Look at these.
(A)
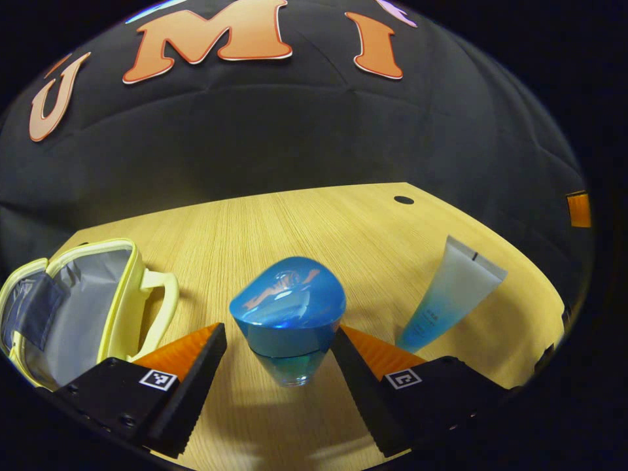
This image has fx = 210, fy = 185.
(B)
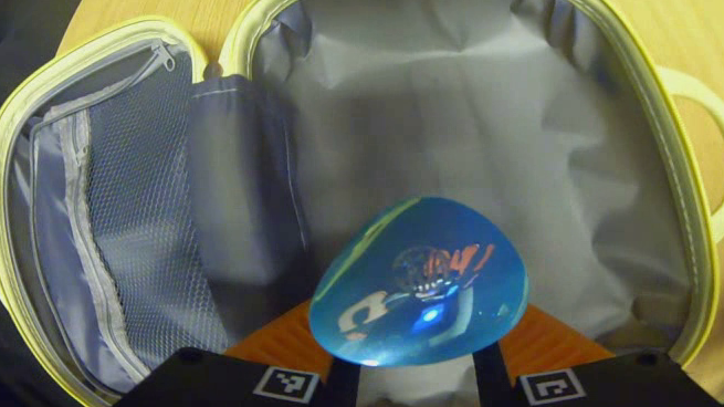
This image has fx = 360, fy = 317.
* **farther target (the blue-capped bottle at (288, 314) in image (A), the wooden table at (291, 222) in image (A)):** The wooden table
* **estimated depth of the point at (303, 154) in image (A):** 0.481 metres
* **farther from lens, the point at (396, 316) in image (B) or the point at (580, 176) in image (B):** The point at (580, 176) in image (B)
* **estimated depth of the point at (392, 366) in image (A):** 0.081 metres
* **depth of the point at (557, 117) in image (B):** 0.194 metres
